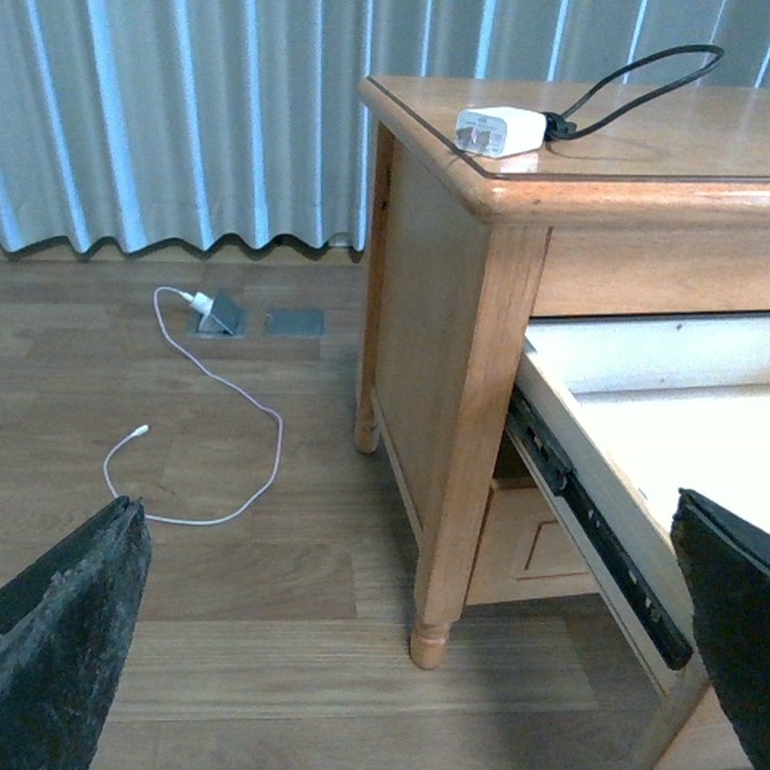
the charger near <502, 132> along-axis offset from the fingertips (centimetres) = 33.2
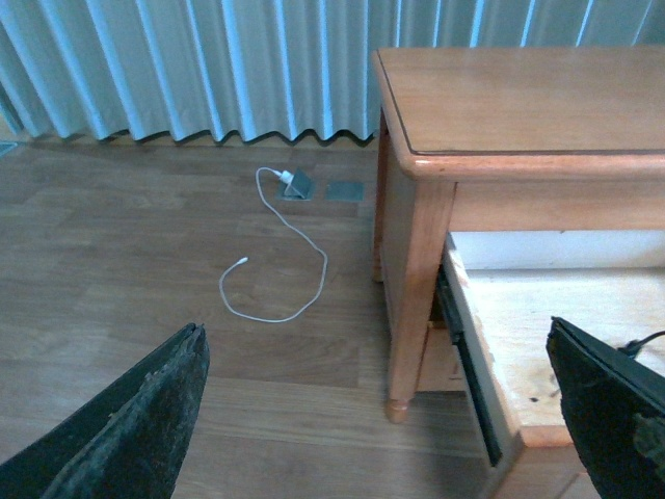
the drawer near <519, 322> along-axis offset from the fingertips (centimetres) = 30.1
